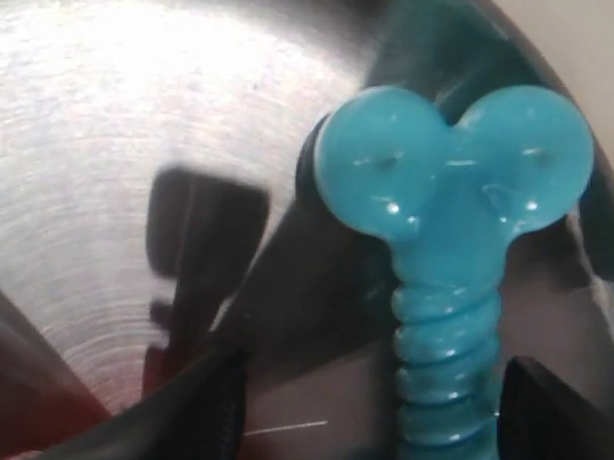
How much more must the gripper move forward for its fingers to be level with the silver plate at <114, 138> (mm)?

25 mm.

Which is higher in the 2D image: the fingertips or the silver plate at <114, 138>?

The silver plate at <114, 138>.

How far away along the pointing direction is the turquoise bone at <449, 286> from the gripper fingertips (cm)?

1.1 cm.

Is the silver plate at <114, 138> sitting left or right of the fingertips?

Left.

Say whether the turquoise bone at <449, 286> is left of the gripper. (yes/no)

No.

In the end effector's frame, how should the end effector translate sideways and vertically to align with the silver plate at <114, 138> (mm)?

Left: 56 mm; up: 53 mm.

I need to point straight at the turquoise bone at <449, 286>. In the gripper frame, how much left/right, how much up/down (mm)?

Right: 17 mm; up: 23 mm.

